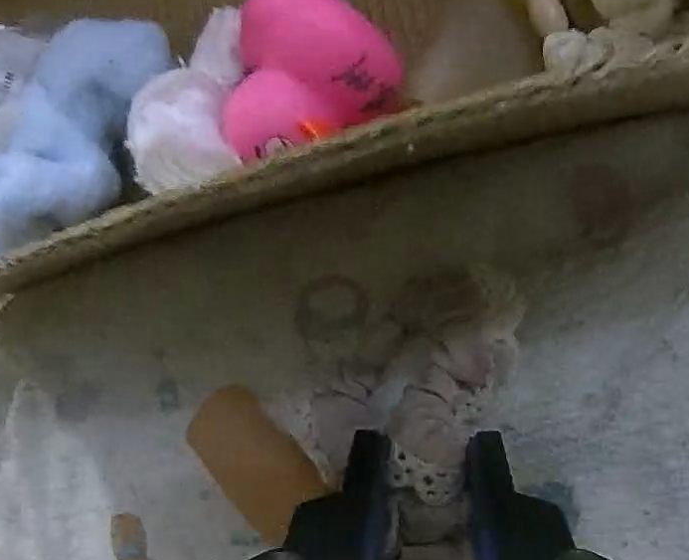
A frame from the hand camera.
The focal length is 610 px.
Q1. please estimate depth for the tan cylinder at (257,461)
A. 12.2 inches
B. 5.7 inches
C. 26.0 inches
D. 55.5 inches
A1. B.

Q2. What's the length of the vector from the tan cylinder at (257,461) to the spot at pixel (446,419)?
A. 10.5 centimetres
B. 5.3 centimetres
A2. B.

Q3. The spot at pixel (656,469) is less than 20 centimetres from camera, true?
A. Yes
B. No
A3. A.

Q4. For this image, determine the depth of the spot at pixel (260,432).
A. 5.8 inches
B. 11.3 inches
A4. A.

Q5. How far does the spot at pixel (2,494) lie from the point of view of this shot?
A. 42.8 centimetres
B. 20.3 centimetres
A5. B.

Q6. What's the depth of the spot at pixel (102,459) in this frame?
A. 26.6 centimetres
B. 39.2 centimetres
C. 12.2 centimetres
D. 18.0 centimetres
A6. D.

